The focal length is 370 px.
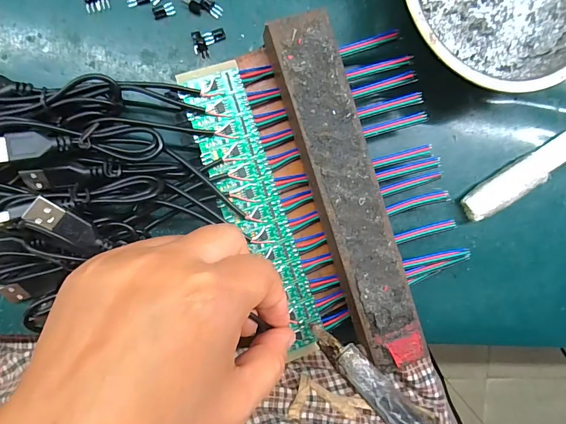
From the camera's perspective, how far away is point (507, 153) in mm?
243

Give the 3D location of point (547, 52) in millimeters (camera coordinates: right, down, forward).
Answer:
(162, -98, 223)

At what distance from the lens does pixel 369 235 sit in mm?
192

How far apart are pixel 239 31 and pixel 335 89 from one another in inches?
2.85

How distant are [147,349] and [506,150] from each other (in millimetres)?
244

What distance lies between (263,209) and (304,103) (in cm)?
6.0

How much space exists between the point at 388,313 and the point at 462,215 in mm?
92

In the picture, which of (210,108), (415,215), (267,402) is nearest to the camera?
(210,108)

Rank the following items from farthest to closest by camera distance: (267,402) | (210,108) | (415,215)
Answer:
(267,402) > (415,215) > (210,108)

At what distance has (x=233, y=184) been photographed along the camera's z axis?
0.648 ft

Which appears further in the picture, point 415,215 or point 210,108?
point 415,215

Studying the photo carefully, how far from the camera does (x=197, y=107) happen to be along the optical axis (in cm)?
19.3

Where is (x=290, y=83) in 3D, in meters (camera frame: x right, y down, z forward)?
(0.004, -0.064, 0.183)

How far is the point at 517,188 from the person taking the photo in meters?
0.238

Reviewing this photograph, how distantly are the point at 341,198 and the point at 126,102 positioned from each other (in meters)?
0.130

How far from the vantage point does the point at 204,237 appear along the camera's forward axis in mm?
159

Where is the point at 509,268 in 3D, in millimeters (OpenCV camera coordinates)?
(153, 38, 246)

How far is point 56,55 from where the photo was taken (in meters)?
0.197

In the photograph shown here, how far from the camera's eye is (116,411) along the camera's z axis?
0.361 ft

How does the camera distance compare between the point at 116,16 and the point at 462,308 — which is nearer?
the point at 116,16

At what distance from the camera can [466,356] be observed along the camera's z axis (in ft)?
3.328

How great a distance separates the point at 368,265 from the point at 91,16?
201mm

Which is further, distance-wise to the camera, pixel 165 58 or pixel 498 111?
pixel 498 111
